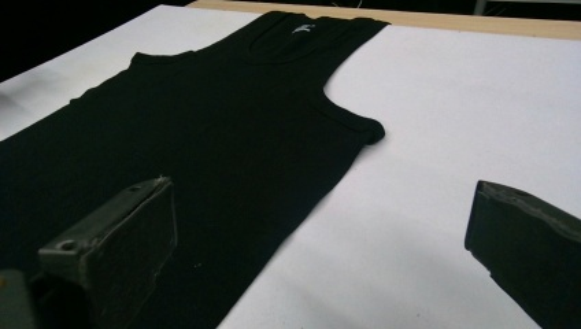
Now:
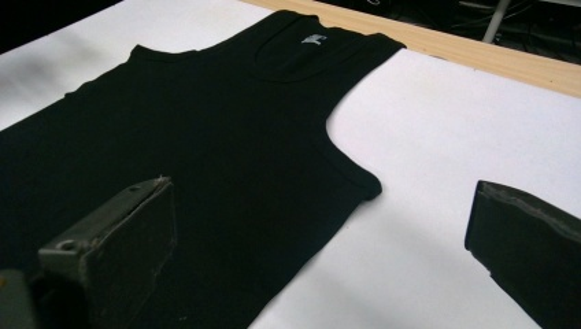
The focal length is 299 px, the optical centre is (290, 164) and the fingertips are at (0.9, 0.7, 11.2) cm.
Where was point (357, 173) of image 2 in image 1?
[359, 121]
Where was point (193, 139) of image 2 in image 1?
[196, 118]
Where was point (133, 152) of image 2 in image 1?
[138, 136]
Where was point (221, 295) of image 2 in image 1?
[235, 240]
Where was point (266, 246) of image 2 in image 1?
[276, 192]
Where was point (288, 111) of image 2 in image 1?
[286, 84]
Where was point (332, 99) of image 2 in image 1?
[327, 70]
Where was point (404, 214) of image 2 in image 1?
[409, 151]
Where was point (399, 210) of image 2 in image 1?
[403, 149]
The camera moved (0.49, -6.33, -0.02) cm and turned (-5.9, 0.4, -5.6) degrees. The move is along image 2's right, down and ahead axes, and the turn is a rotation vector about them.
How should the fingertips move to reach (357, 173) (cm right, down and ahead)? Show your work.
Same point in image 1: (359, 121)
Lens distortion: small
Corrected for the turn = (359, 121) rotated by (5.9, -0.4, 5.6) degrees = (364, 96)
Disparity in y = 96 − 173 = -77 px
Pixels from centre = 96 − 164 = -68 px
Depth = (focal length × move down − pixels from centre × move ahead) ÷ disparity = (299 × (-6.33) − (-68) × (-0.02)) ÷ (-77) = (-1892.67 − 1.36) ÷ (-77) = -1894.03 ÷ (-77) = 24.6 cm
Right of the camera = (x − centre x) × depth ÷ focal length = (357 − 290) × 24.6 ÷ 299 = 5.5 cm
Down from the camera = (y − centre y) × depth ÷ focal length = (173 − 164) × 24.6 ÷ 299 = 0.7 cm
From the fingertips = (right, down, depth) − fingertips = (5.5, 0.7, 24.6) − (0.9, 0.7, 11.2) = (4.6, 0.0, 13.4) cm
Between the fingers? no
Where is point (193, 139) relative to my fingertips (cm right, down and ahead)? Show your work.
Same point in image 1: (196, 118)
Lens distortion: small
Corrected for the turn = (196, 118) rotated by (5.9, -0.4, 5.6) degrees = (198, 76)
Disparity in y = 76 − 139 = -63 px
Pixels from centre = 76 − 164 = -88 px
Depth = (focal length × move down − pixels from centre × move ahead) ÷ disparity = (299 × (-6.33) − (-88) × (-0.02)) ÷ (-63) = (-1892.67 − 1.76) ÷ (-63) = -1894.43 ÷ (-63) = 30.1 cm
Right of the camera = (x − centre x) × depth ÷ focal length = (193 − 290) × 30.1 ÷ 299 = -9.8 cm
Down from the camera = (y − centre y) × depth ÷ focal length = (139 − 164) × 30.1 ÷ 299 = -2.5 cm
From the fingertips = (right, down, depth) − fingertips = (-9.8, -2.5, 30.1) − (0.9, 0.7, 11.2) = (-10.7, -3.2, 18.9) cm
Between the fingers? no
